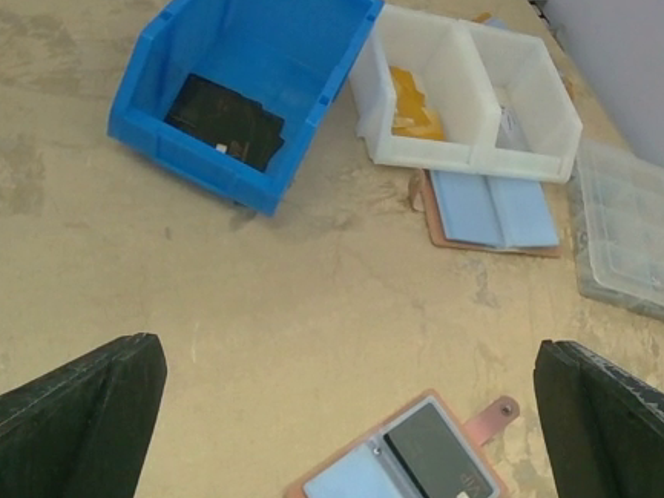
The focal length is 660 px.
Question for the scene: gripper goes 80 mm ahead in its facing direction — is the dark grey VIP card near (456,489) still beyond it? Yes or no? yes
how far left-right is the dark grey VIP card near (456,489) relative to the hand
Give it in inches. 2.6 in to the right, more or less.
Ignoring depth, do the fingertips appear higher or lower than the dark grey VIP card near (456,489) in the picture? The fingertips are higher in the picture.
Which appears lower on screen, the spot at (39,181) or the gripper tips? In the photo, the gripper tips appear lower than the spot at (39,181).
